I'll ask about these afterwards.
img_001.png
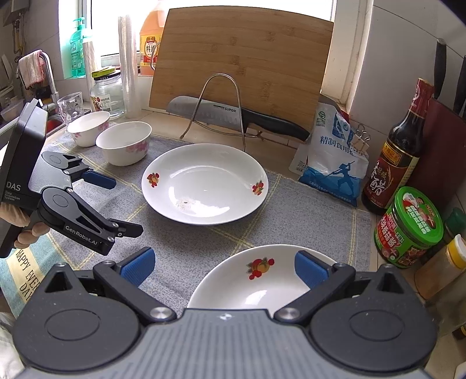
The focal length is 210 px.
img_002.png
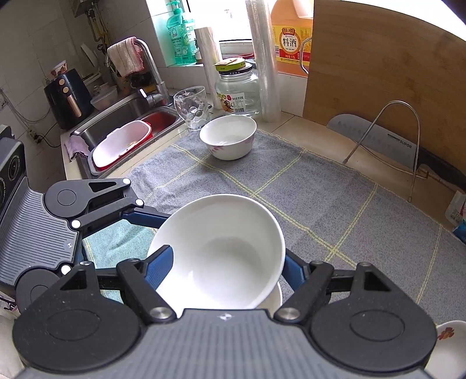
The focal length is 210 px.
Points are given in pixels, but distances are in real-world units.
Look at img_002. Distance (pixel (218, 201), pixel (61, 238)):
127 millimeters
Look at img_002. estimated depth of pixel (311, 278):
78 millimeters
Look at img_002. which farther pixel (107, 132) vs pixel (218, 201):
Pixel (107, 132)
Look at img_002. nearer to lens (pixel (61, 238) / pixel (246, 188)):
Pixel (61, 238)
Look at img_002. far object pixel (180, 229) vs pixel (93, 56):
Pixel (93, 56)
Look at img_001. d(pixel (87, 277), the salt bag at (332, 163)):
357 millimeters
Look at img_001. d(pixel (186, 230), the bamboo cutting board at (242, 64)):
314 millimeters
